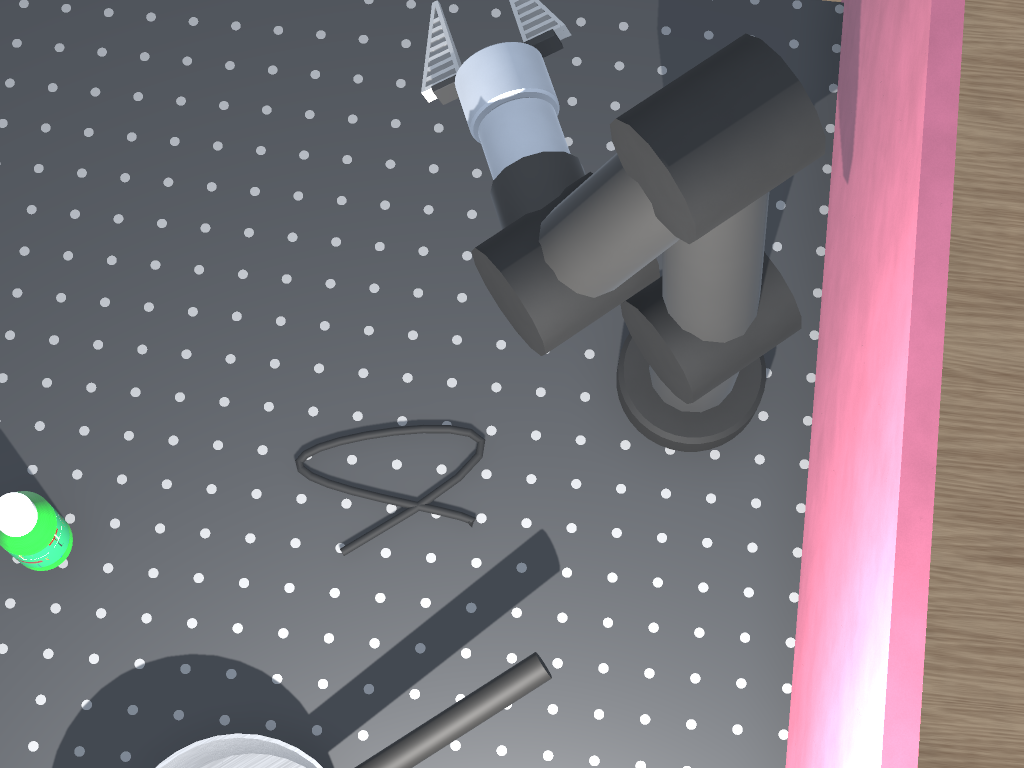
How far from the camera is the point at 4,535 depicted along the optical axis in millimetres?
1613

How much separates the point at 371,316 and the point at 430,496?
153 millimetres

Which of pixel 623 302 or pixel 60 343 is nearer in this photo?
pixel 623 302

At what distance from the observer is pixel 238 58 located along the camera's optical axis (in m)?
1.806

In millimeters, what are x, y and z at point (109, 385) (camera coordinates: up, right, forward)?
(-1, -312, 1736)

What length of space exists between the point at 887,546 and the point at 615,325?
0.498 meters

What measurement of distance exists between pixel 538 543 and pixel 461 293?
0.208 m

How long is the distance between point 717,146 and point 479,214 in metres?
0.524

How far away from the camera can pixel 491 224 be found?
177.2cm

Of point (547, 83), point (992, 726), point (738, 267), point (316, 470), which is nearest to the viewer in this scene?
point (738, 267)

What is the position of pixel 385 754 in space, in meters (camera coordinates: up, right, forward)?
(-0.259, -0.089, 1.567)

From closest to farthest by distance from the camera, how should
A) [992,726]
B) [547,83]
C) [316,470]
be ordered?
[547,83], [316,470], [992,726]

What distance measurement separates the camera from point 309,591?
1697 mm

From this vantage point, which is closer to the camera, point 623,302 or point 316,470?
point 623,302

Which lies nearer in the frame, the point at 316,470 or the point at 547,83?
the point at 547,83

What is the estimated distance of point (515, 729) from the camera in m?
1.672

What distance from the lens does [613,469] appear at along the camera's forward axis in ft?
5.652

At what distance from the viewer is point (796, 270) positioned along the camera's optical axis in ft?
5.789

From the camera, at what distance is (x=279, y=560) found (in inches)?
67.03

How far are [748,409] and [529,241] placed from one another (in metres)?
0.313

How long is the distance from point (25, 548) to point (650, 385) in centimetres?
48.0

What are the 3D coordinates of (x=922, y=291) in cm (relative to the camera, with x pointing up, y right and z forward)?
(5.4, 23.9, 130.2)

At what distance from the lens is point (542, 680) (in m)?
1.562
